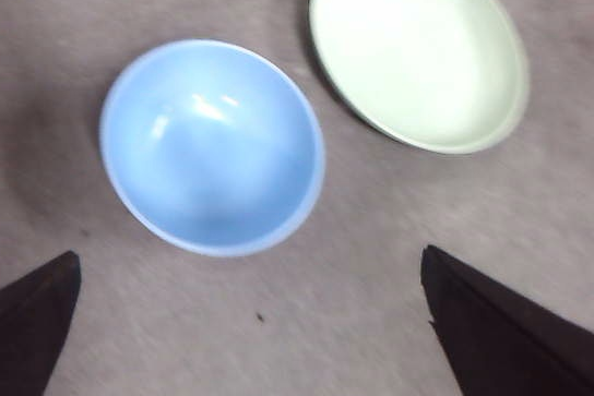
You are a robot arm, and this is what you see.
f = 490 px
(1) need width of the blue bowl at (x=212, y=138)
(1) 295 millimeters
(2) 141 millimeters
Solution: (2)
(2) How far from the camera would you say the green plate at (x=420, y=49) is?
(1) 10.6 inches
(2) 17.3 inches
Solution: (2)
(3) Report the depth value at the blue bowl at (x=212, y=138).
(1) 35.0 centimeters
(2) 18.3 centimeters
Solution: (1)
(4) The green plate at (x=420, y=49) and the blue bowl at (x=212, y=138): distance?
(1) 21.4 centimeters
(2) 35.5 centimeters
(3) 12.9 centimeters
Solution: (1)
